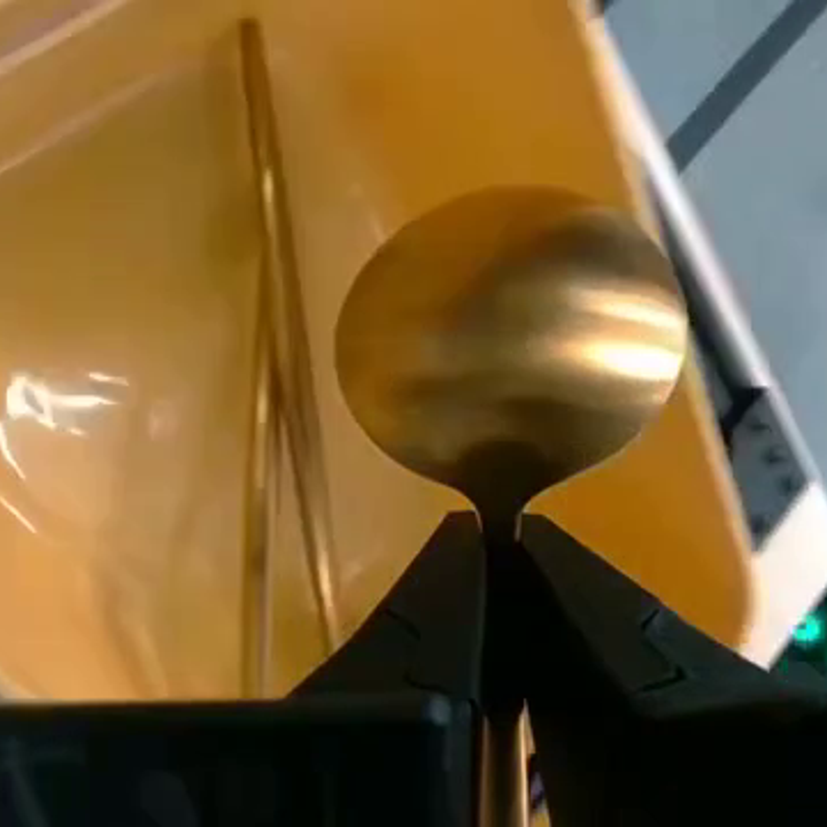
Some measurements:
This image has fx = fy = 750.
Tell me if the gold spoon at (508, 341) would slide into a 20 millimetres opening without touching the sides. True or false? false
